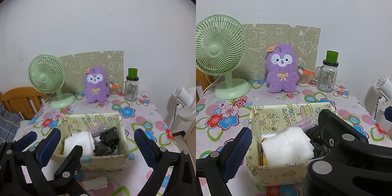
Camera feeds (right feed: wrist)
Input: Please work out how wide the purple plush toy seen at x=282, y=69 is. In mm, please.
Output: 134mm.
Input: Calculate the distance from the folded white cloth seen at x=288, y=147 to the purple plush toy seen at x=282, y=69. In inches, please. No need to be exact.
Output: 14in.
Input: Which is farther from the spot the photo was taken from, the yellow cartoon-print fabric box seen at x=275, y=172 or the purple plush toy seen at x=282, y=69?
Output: The purple plush toy.
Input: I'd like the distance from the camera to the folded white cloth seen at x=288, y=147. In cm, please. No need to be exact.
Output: 21cm.
